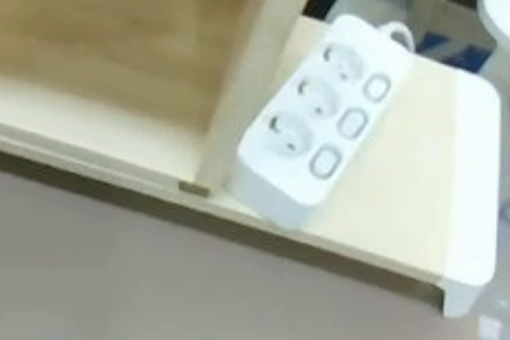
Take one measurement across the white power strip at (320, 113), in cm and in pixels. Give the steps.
Real span ~ 6.9 cm
Edges: (284, 88), (362, 142)
Span in the image = sqrt((362 - 284)**2 + (142 - 88)**2) = 95 px
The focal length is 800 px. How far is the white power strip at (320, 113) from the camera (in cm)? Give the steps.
Distance from the camera = focal length * real span / span in the image = 800 * 6.9 / 95 = 58.1 cm
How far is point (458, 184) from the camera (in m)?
0.589
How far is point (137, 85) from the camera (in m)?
0.558
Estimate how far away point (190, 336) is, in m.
0.563
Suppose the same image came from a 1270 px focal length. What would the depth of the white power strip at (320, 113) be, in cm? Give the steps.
Distance from the camera = focal length * real span / span in the image = 1270 * 6.9 / 95 = 92.2 cm
